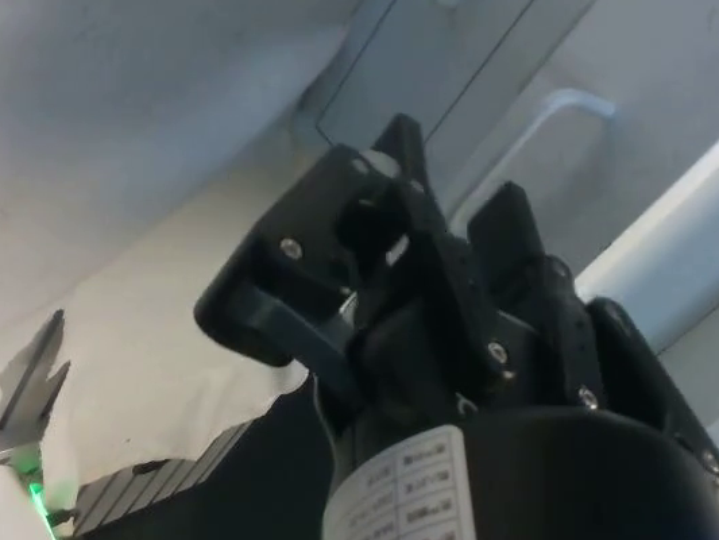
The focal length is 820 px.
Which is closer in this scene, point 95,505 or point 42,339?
point 42,339

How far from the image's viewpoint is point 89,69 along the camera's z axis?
438 mm

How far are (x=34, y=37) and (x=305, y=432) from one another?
916mm

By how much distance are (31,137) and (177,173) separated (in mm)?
101

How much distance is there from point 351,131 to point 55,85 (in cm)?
19.8

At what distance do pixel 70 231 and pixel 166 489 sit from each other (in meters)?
0.683

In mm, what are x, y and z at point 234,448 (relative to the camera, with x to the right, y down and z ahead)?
(-180, 257, 1168)

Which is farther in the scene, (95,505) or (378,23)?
(95,505)

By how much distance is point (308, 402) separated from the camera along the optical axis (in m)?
1.196

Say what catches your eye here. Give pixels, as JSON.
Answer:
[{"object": "white label", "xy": [402, 516]}]

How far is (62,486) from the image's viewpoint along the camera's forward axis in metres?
0.743

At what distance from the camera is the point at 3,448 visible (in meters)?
0.689

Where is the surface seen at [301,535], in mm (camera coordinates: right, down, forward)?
(-86, 393, 1204)

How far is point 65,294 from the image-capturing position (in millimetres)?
566

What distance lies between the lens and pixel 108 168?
502 millimetres

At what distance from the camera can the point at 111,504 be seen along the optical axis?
1016 millimetres

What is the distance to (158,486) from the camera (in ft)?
3.556

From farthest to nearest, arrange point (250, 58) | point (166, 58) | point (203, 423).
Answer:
point (203, 423)
point (250, 58)
point (166, 58)
